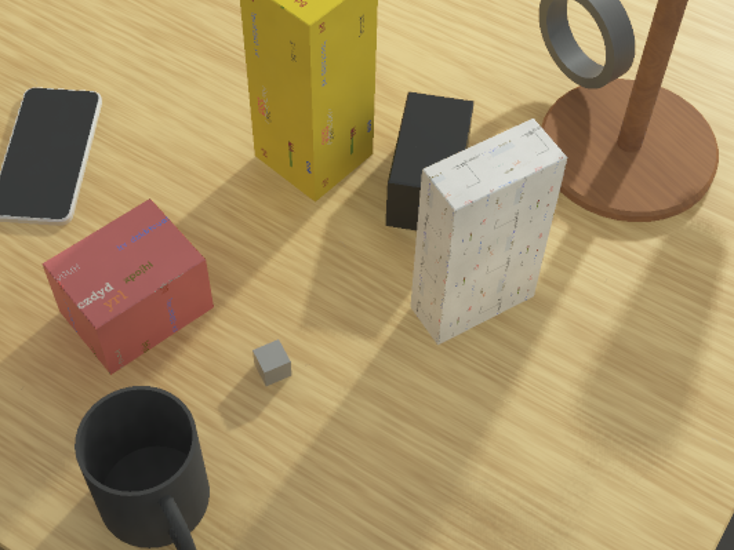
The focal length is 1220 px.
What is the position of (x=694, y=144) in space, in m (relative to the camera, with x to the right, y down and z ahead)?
(0.289, -0.116, 1.080)

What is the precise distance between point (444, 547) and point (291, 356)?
19.7cm

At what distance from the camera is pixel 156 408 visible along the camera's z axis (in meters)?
0.868

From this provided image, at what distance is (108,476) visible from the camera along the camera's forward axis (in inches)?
35.67

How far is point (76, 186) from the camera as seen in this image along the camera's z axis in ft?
3.447

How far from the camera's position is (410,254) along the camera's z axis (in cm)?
102.7

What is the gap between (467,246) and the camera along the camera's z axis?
875 mm

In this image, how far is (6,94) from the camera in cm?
111.9

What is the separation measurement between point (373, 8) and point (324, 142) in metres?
0.124

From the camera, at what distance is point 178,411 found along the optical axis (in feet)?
2.797

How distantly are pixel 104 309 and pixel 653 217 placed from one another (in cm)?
46.6

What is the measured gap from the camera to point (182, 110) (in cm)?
111.1

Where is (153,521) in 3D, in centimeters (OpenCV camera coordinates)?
(-14.8, 17.1, 84.1)

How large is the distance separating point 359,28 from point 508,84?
24.2 cm

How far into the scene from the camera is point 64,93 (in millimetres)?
1110

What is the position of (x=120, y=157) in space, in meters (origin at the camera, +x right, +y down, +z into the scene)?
(-0.219, -0.104, 1.079)
